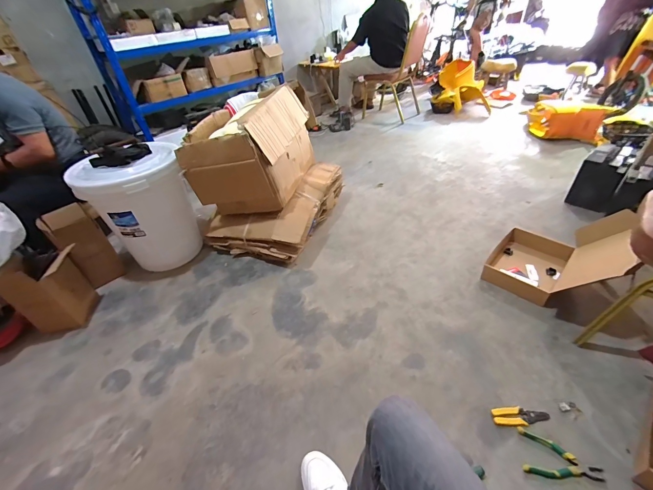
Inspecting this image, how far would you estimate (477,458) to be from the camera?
0.821 m

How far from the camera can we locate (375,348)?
110.4cm

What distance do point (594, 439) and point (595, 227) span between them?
0.803 meters

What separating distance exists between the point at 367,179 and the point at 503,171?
90.9 centimetres

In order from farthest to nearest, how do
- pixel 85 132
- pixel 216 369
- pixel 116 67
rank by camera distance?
1. pixel 116 67
2. pixel 85 132
3. pixel 216 369

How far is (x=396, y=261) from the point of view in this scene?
149.4 cm

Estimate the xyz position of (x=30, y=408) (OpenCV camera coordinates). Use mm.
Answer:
(-1098, 607, 1105)

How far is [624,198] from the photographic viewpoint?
4.738ft

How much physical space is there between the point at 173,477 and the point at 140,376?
398mm

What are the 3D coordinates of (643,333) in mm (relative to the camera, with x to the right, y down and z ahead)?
(1167, 326, 1095)

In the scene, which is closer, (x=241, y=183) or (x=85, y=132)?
(x=241, y=183)

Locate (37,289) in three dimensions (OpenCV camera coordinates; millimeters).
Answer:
(-1196, 183, 1234)

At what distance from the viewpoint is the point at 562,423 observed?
0.873m

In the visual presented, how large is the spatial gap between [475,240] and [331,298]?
88.4 centimetres

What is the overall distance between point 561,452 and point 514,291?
0.599 metres

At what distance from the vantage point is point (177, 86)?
7.804 feet

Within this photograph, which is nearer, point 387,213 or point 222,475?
point 222,475

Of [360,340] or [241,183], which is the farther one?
[241,183]

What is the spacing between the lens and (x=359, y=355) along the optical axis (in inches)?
42.12

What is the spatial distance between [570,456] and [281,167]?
4.610 feet

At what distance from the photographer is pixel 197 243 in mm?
1653

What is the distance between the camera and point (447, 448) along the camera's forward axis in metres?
0.455

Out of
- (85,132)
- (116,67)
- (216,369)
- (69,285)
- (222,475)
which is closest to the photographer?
(222,475)
